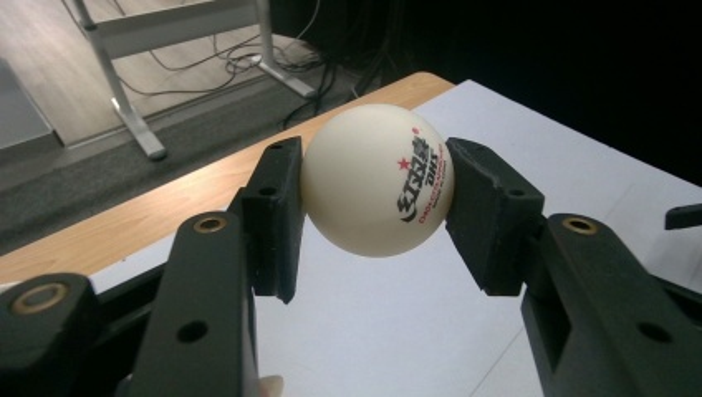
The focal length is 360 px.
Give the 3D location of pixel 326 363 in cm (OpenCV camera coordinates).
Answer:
(-1.9, 13.4, 29.1)

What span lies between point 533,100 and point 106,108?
189.9cm

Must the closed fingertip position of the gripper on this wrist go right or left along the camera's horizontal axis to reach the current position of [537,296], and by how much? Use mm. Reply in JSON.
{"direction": "right", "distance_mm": 36}

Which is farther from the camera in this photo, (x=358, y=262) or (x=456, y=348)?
(x=358, y=262)

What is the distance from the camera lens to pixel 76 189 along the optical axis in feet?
4.410

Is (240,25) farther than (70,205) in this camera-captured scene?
Yes

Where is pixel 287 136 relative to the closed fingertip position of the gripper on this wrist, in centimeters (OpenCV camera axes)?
(-10.1, -9.0, 43.4)

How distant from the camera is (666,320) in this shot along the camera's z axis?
5.4 centimetres

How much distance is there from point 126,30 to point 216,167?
4.531 ft

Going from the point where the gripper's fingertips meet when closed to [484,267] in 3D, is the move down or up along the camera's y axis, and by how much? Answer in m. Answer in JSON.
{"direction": "down", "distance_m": 0.021}

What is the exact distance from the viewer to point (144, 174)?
1423 millimetres

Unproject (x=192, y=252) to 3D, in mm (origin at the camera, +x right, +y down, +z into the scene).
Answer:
(-30, 10, 67)

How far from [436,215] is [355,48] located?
1.981 m

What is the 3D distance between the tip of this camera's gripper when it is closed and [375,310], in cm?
24.4

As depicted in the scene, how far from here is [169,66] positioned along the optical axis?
6.770ft

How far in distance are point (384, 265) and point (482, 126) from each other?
0.310 metres

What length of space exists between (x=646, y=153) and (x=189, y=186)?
1.207m

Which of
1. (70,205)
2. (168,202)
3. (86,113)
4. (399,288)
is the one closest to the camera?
(399,288)

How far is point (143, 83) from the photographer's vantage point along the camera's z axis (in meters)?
1.915

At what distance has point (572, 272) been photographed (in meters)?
0.063

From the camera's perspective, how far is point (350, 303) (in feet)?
1.081

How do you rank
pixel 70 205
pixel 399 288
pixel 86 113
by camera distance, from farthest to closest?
pixel 86 113 → pixel 70 205 → pixel 399 288

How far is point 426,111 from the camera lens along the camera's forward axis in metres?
0.573

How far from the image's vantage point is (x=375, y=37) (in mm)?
1790

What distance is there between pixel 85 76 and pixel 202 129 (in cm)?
87.4

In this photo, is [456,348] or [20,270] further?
[20,270]

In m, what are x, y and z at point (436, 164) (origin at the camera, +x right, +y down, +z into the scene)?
(0.023, -0.009, 0.098)
